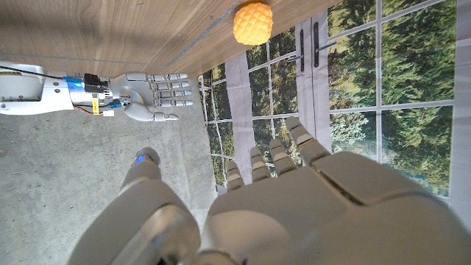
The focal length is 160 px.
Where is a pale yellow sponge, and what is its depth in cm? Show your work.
Pixel: (252, 19)
Opposite edges: (234, 23), (272, 23)
Apparent span = 272 - 234 = 38 px
Physical span ≈ 9.3 cm
Distance from the camera = focal length · physical span / apparent span = 160 · 9.3 / 38 = 39.2 cm
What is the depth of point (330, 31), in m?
0.481
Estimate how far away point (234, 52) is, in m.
0.727
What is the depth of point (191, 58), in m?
0.717
